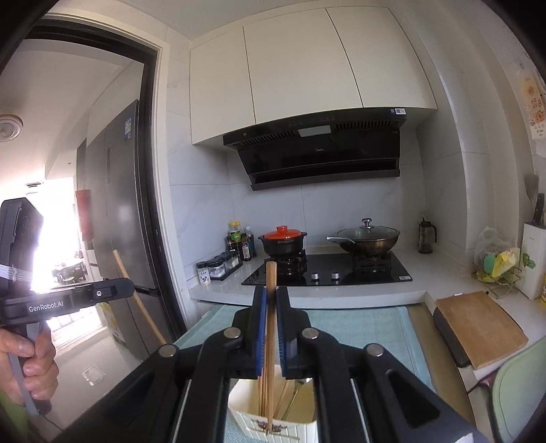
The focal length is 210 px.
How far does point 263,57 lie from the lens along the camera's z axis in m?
0.778

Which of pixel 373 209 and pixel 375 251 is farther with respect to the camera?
pixel 373 209

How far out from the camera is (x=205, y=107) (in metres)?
0.938

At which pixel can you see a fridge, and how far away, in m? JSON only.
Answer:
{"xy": [119, 222], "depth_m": 0.985}

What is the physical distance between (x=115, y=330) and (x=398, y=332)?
2.196 meters

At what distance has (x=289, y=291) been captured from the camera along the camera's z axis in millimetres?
818

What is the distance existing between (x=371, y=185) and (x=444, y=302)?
0.822 meters

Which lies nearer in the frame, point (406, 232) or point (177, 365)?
point (177, 365)

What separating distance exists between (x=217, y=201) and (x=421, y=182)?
4.132 ft

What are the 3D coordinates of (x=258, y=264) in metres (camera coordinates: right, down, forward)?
(-0.066, 0.166, 1.221)

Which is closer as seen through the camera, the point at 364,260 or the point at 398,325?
the point at 398,325

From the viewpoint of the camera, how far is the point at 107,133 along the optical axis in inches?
36.57

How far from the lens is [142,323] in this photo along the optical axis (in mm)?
1104

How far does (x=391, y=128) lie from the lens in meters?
0.812

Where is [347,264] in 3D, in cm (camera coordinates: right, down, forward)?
(39.4, 14.5, 100.4)

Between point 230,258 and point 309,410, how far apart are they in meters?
0.927

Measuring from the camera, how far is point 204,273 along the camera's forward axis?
0.969 m

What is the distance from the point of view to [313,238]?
1.286 meters
